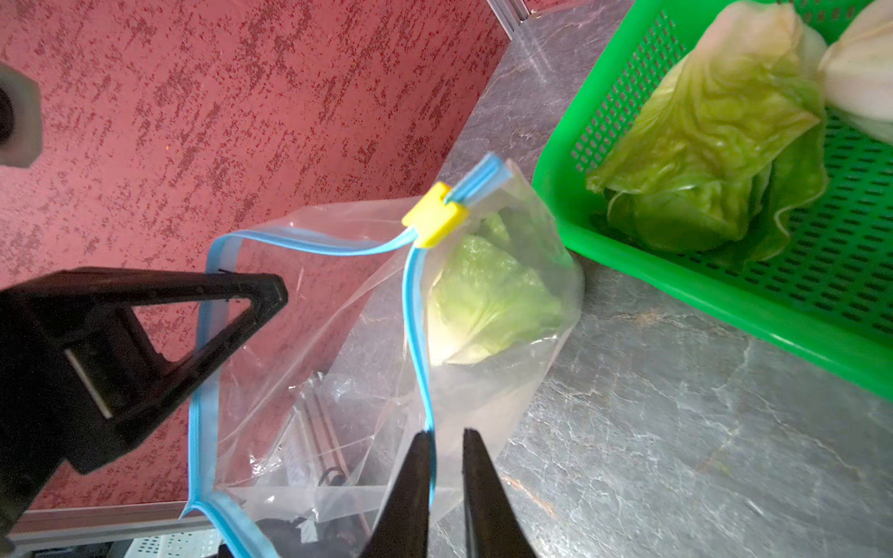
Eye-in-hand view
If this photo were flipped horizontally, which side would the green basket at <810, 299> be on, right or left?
Left.
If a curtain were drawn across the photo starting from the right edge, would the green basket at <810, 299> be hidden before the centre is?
Yes.
